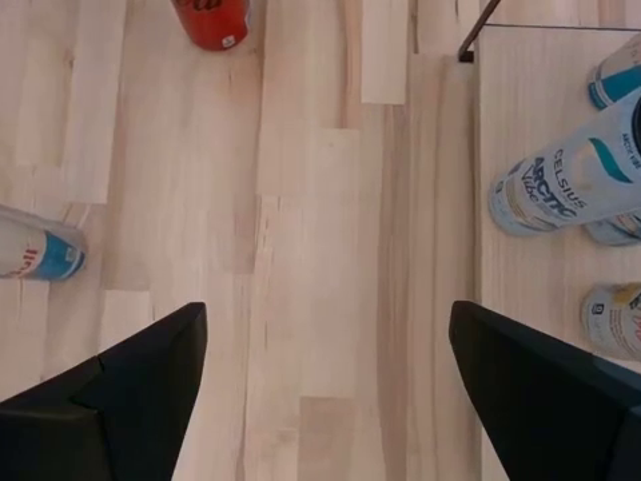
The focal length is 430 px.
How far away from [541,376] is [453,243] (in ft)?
1.089

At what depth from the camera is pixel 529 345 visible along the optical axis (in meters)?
0.080

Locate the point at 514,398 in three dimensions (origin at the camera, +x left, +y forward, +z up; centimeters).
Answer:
(-3.6, 8.3, -3.0)

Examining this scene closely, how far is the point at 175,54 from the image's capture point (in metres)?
0.406

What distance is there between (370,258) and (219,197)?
0.148m

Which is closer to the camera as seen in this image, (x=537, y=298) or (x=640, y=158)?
(x=640, y=158)

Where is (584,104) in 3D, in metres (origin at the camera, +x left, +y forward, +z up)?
(-0.218, 0.370, 0.112)

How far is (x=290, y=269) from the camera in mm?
387

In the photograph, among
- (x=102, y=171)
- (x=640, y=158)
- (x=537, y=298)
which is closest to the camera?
(x=640, y=158)

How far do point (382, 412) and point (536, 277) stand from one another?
0.169 m

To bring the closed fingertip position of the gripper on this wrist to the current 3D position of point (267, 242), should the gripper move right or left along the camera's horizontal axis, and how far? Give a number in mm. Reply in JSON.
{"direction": "left", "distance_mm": 52}

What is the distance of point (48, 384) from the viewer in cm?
6.1

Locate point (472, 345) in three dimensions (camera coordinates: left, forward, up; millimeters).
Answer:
(-34, 98, -23)

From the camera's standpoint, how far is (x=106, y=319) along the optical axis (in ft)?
1.220

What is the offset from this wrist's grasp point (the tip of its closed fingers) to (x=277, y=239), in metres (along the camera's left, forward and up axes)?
(0.043, 0.280, 0.020)

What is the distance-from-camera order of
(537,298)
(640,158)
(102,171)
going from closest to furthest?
(640,158) < (537,298) < (102,171)

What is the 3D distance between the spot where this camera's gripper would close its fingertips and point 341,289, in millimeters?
279

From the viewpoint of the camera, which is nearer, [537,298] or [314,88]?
[537,298]

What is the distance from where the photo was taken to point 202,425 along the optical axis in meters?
0.366

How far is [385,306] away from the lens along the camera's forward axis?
387 millimetres

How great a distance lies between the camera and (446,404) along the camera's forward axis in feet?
1.247

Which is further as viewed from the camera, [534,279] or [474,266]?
[474,266]

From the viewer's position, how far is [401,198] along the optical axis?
1.311 ft

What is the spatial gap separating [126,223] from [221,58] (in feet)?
0.593

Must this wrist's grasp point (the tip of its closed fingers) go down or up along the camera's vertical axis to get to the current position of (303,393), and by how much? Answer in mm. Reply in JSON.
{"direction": "down", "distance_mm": 114}

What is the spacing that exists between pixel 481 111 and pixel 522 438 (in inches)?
13.11

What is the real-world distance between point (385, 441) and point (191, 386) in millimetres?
327
